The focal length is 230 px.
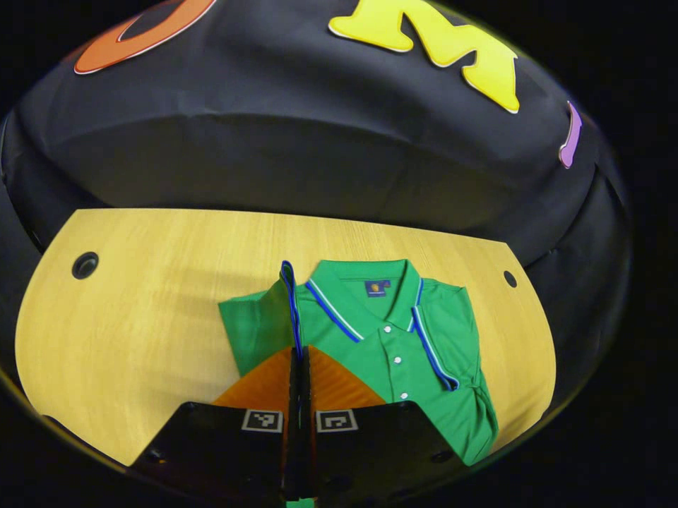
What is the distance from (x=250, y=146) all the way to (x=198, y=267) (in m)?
0.192

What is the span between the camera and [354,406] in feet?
0.242

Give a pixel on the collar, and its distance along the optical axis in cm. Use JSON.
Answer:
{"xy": [373, 286], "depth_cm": 29.7}

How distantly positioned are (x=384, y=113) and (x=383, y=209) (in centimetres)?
18.8

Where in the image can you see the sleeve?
(289, 303)

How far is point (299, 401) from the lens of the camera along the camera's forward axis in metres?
0.078

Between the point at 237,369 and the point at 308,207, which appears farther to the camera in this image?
the point at 308,207

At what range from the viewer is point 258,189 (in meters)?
0.307

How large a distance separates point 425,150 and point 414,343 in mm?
306

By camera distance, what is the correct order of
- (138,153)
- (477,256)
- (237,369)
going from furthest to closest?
(477,256) → (138,153) → (237,369)

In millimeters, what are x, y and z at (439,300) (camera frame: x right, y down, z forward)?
(152, 77, 307)

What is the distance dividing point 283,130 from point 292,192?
0.366 feet

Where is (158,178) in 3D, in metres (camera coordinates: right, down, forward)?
(-0.263, -0.134, 0.239)

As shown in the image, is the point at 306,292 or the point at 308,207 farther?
the point at 308,207

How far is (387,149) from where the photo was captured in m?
0.287

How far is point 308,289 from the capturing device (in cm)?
26.2

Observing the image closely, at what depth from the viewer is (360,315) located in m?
0.255

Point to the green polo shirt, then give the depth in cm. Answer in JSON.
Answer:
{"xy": [420, 353], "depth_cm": 24.0}

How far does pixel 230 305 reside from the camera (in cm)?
21.7

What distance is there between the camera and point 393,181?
337mm
